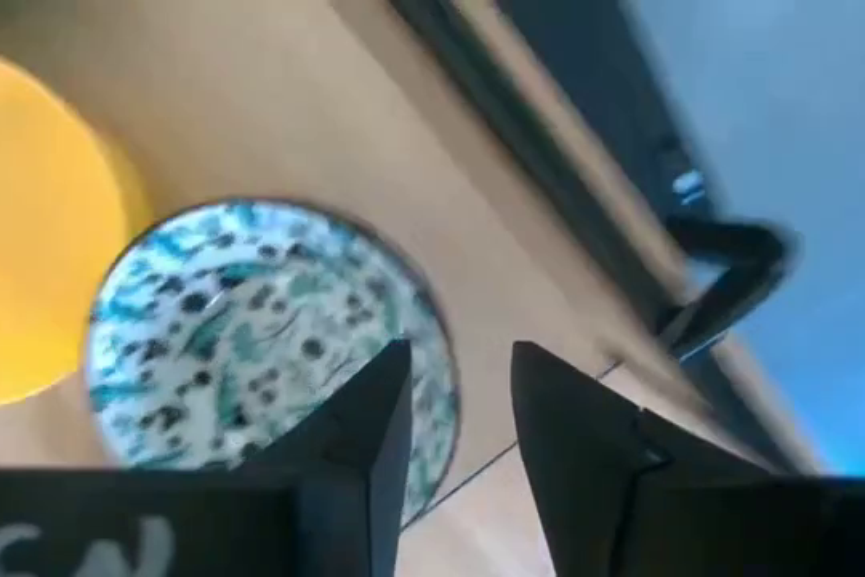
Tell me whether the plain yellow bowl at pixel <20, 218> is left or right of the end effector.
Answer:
left
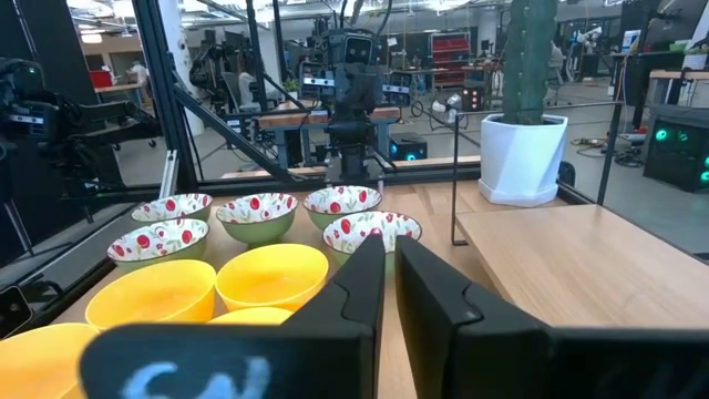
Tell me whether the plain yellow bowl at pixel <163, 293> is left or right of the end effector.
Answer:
left
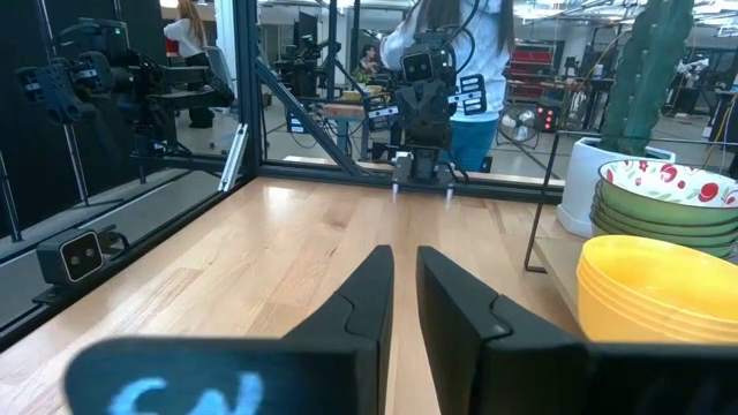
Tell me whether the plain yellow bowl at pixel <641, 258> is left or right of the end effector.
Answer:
right
